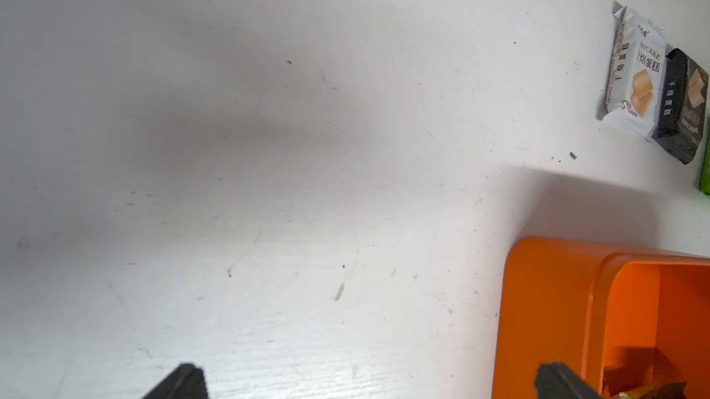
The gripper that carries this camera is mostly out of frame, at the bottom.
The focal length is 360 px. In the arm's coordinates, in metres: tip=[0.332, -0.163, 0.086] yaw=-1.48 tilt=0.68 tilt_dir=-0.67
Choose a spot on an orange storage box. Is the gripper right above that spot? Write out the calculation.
Orange storage box: pixel (603, 308)
Where the gripper would land: (293, 297)
Gap right in the picture ≈ 0.130 m
Gap up in the picture ≈ -0.009 m
Picture right, in the arm's axes = (cos(yaw), sin(yaw)) = (cos(-1.48), sin(-1.48)) = (0.091, -0.996)
Picture up, in the arm's axes = (-sin(yaw), cos(yaw)) = (0.996, 0.091)
Move = gap right × picture right + gap up × picture up = 0.130 × (0.091, -0.996) + (-0.009) × (0.996, 0.091) = (0.003, -0.130) m
Goal = tip + move = (0.332, -0.163) + (0.003, -0.130) = (0.335, -0.293) m
Distance to move = √(0.003² + (-0.130)²) = 0.130 m
Lined up (within 0.02 m)? 0.130 ≥ 0.02, so no
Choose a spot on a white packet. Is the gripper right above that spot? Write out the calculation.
White packet: pixel (639, 45)
Where the gripper would land: (293, 297)
Gap right in the picture ≈ 0.250 m
Gap up in the picture ≈ 0.139 m
Picture right, in the arm's axes = (cos(yaw), sin(yaw)) = (cos(-1.48), sin(-1.48)) = (0.091, -0.996)
Picture up, in the arm's axes = (-sin(yaw), cos(yaw)) = (0.996, 0.091)
Move = gap right × picture right + gap up × picture up = 0.250 × (0.091, -0.996) + 0.139 × (0.996, 0.091) = (0.161, -0.236) m
Goal = tip + move = (0.332, -0.163) + (0.161, -0.236) = (0.493, -0.399) m
Distance to move = √(0.161² + (-0.236)²) = 0.286 m
Lined up (within 0.02 m)? 0.286 ≥ 0.02, so no
